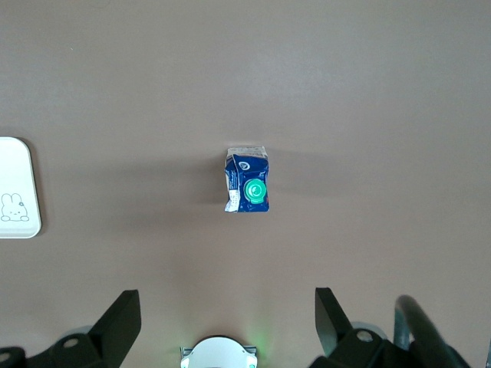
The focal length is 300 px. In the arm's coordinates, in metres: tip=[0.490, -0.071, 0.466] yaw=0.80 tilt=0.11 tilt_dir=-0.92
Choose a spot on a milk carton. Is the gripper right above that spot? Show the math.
Milk carton: at (247, 183)
Where the gripper would land: (240, 184)
Gap right in the image ≈ 0.009 m
Gap up in the image ≈ 0.001 m
Image right, in the arm's axes = (cos(yaw), sin(yaw)) = (cos(0.80), sin(0.80)) = (0.697, 0.717)
Image up, in the arm's axes = (-sin(yaw), cos(yaw)) = (-0.717, 0.697)
Move = gap right * image right + gap up * image up = 0.009 * (0.697, 0.717) + 0.001 * (-0.717, 0.697) = (0.006, 0.007) m
Target = tip + move = (0.490, -0.071) + (0.006, 0.007) = (0.496, -0.064) m
Length of the move = sqrt(0.006^2 + 0.007^2) = 0.009 m
Lined up (within 0.02 m)? 0.009 < 0.02, so yes
